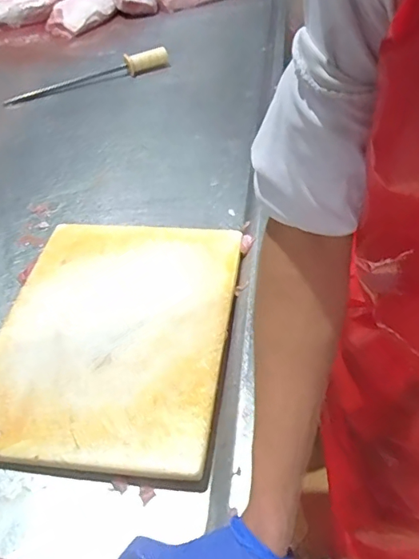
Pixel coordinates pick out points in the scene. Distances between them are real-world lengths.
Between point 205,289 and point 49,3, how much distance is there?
4.385ft

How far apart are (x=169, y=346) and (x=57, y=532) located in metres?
0.23

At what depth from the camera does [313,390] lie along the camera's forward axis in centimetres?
38.0

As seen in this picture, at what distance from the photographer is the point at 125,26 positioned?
149.7 centimetres

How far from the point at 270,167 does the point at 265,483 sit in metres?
0.24

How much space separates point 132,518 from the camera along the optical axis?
1.663 feet

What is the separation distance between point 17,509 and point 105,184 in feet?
1.90

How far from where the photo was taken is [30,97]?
1163 millimetres

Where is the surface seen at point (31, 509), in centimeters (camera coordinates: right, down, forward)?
(-18.8, 24.4, 52.1)

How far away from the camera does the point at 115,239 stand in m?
0.78

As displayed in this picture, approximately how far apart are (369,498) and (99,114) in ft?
3.04

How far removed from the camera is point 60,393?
0.59 meters

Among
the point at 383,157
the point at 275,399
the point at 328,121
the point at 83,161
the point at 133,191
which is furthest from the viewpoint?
the point at 83,161

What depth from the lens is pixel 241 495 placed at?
0.48 metres

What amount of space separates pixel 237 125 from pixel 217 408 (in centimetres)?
67.1

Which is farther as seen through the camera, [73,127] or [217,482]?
[73,127]

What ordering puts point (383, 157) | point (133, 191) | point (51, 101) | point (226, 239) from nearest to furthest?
point (383, 157), point (226, 239), point (133, 191), point (51, 101)

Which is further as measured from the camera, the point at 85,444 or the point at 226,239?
the point at 226,239

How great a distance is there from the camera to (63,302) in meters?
0.69

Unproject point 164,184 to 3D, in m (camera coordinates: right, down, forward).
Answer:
(-0.082, -0.175, 0.894)

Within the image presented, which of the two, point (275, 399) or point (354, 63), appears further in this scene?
point (275, 399)

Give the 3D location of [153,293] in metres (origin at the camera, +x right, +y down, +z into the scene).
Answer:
(-0.079, 0.020, 0.686)

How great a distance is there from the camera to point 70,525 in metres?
0.51
